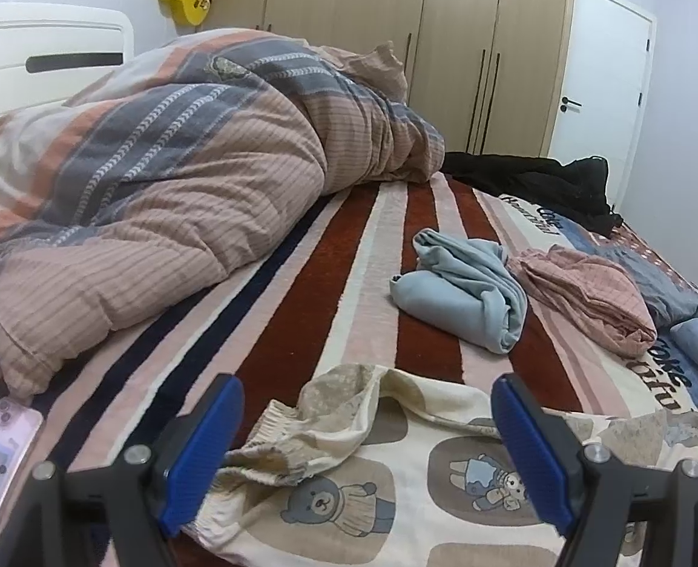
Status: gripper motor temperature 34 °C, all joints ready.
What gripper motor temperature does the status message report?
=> 34 °C
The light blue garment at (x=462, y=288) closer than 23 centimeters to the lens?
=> No.
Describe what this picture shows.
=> A gripper's two blue-padded fingers reach over a bed with a striped cover, a bunched-up duvet and several pieces of clothing, with a wardrobe and a white door behind.
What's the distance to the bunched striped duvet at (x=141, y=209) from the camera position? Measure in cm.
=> 48.2 centimeters.
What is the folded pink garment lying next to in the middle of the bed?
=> The pink garment is next to a folded light blue garment.
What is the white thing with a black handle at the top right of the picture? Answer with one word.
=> Door
